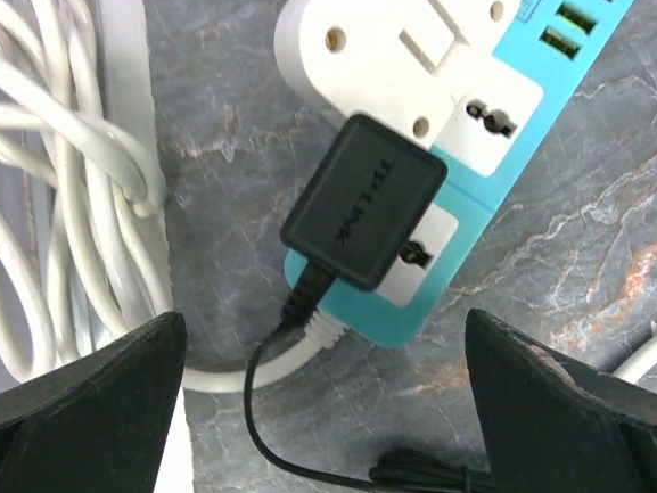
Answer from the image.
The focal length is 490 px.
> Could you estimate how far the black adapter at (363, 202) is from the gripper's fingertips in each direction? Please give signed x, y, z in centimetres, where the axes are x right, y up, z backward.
(0.9, 3.2, 3.9)
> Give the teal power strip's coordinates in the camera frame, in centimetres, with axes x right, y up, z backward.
(7.7, 7.9, -15.7)
